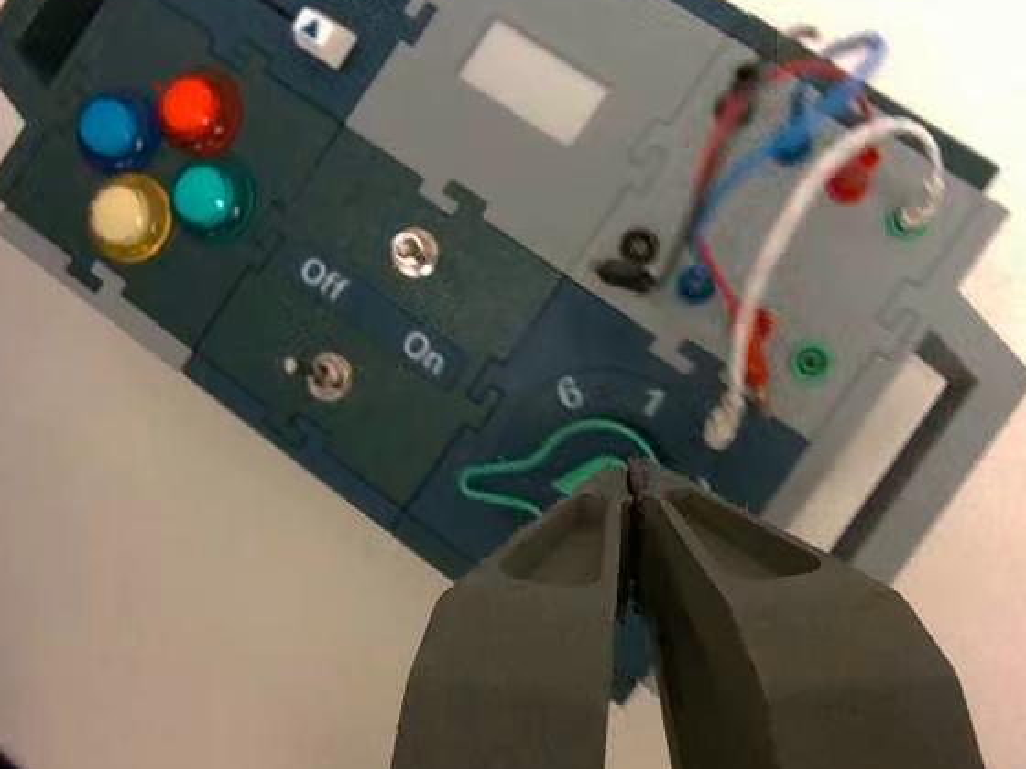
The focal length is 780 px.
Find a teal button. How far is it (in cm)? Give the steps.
Position in the image: (211, 196)
Edges: (176, 182), (243, 215)
Apparent span = sqrt((243 - 176)^2 + (215 - 182)^2) = 75 px
Physical span: about 2.7 cm
Depth = focal length * physical span / apparent span = 780 * 2.7 / 75 = 28.1 cm
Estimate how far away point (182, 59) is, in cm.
29.4
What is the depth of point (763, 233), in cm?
26.5
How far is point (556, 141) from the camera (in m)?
0.275
